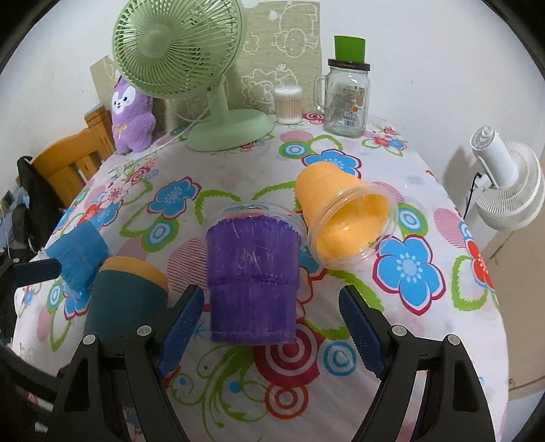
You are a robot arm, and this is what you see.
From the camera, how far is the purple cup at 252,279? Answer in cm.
I'd estimate 10.8 centimetres.
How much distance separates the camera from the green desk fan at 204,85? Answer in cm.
It's about 23.8 centimetres away.
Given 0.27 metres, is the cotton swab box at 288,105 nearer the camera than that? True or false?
false
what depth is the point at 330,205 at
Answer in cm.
I'd say 13.3 centimetres.
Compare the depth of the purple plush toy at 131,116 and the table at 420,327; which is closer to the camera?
Going with the table.
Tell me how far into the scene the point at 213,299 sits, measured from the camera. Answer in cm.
That's 11.3 centimetres.
